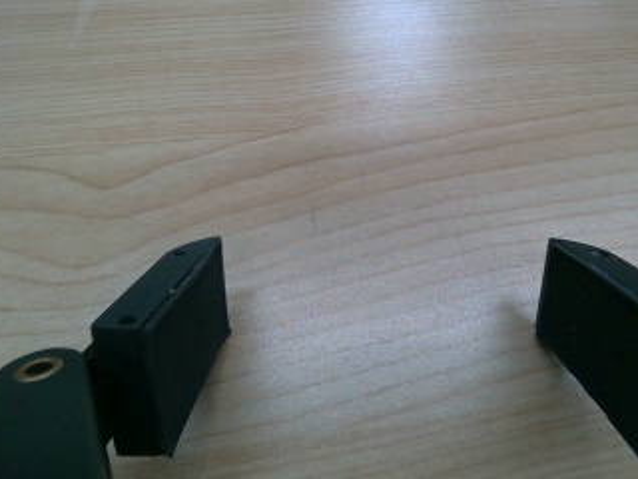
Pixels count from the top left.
Q: Which one's nearer, pixel x=465, y=122 or pixel x=621, y=374?
A: Pixel x=621, y=374.
Q: Estimate how far from the lens pixel x=70, y=230 is.
A: Around 124 millimeters.
Q: Camera-wise, pixel x=365, y=40 or pixel x=603, y=194, which is closer?
A: Pixel x=603, y=194.
Q: Quick one: depth of pixel x=449, y=212?
A: Around 120 millimeters.
Q: In three-dimensional space, how far apart are pixel x=365, y=40 and pixel x=465, y=122?
A: Around 50 millimeters.
Q: If I'm looking through this camera, how far away is pixel x=170, y=218?
A: Around 124 millimeters.
